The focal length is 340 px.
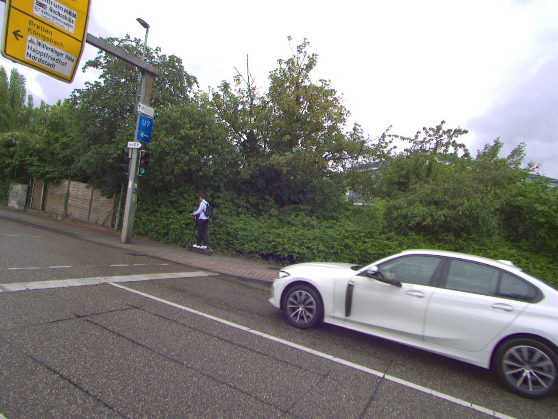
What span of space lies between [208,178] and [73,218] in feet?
28.0

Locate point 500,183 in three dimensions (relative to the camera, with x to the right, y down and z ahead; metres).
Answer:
(8.54, -0.98, 13.33)

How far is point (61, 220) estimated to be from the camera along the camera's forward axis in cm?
1718

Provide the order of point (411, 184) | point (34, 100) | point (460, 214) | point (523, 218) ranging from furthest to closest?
point (34, 100) → point (411, 184) → point (523, 218) → point (460, 214)

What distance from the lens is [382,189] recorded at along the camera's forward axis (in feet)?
48.7

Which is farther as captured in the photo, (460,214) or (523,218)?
(523,218)

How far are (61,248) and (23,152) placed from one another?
39.1 ft

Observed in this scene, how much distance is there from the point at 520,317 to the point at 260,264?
828cm

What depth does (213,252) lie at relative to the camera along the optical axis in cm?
1163

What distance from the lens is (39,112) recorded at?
2108 cm

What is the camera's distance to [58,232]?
44.1ft

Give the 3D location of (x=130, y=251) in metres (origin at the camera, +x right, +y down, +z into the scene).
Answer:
(-4.76, 1.31, 11.00)

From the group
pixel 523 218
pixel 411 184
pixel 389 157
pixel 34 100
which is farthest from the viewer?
pixel 34 100

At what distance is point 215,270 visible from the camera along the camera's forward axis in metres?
9.64

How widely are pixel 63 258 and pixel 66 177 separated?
11.7m

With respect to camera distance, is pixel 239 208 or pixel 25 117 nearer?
pixel 239 208

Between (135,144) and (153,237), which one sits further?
(153,237)

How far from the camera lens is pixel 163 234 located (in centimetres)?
1335

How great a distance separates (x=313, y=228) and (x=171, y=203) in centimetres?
577

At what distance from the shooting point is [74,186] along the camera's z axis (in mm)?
17197

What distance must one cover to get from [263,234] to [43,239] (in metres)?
7.15

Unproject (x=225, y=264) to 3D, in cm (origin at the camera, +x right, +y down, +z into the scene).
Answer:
(-166, 164, 1074)

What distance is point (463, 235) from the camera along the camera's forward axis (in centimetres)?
1194
